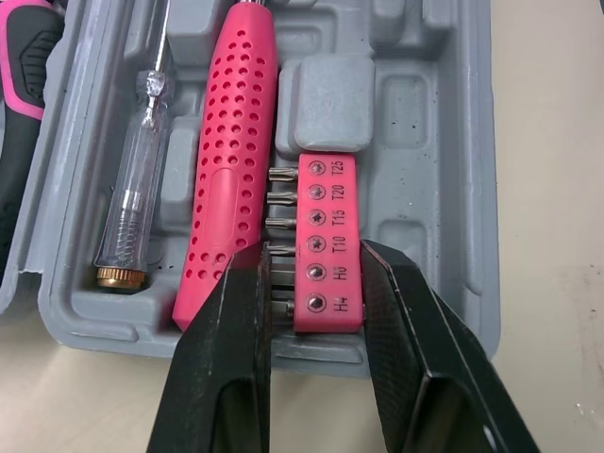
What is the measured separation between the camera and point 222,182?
0.102 meters

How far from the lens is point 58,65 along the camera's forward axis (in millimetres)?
109

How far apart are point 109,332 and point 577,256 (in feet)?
0.446

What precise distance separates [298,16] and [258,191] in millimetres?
66

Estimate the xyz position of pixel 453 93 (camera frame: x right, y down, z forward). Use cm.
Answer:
(4.3, -3.8, 10.5)

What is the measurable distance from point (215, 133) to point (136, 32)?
0.143ft

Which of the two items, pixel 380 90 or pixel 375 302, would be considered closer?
pixel 375 302

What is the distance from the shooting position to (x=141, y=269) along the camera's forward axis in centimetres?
10.8

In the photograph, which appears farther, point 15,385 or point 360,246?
point 15,385

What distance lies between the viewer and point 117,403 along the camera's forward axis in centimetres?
12.1

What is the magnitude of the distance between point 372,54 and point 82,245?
0.106m

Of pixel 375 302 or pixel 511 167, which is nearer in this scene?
pixel 375 302

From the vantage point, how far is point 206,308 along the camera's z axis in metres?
0.069

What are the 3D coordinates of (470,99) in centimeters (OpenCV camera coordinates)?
(4.5, -3.4, 9.8)

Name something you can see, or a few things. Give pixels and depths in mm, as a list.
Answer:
- hammer (232, 160): 105 mm
- pink bit holder (325, 236): 96 mm

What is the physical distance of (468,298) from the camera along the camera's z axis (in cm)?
8.8

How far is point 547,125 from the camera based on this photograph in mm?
119

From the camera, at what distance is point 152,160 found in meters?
0.115
